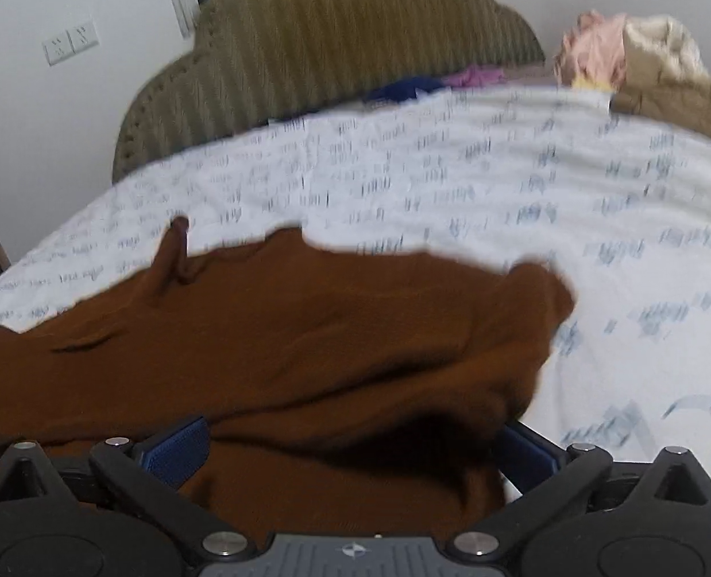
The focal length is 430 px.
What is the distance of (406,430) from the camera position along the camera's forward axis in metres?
0.162

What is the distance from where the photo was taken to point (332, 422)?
0.169 metres

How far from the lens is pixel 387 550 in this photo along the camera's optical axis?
5.3 cm

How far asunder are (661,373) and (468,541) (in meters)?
0.160

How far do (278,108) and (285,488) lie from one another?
1.447 meters

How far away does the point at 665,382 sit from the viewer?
151 millimetres

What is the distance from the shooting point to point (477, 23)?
1.688 m

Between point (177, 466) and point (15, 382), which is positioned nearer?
point (177, 466)

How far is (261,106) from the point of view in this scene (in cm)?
135.3

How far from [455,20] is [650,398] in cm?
196.9

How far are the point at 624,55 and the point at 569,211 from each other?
87.5cm

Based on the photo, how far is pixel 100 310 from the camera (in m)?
0.328

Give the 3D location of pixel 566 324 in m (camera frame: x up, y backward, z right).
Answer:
(-0.017, -0.202, 0.109)

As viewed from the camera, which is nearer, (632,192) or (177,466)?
(177,466)

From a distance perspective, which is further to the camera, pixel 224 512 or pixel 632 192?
pixel 632 192

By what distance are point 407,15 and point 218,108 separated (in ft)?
2.884

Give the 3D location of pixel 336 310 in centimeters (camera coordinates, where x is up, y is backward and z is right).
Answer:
(-1.2, -23.3, -1.0)

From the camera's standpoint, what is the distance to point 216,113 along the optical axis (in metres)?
1.281

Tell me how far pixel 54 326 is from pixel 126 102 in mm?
1133

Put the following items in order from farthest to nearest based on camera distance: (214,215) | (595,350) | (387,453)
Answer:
(214,215) → (595,350) → (387,453)

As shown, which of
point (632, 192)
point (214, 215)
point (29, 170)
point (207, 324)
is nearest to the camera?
point (207, 324)

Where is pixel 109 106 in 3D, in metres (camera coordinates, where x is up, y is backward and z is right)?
(0.601, -1.119, -0.782)

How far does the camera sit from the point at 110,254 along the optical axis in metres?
0.461
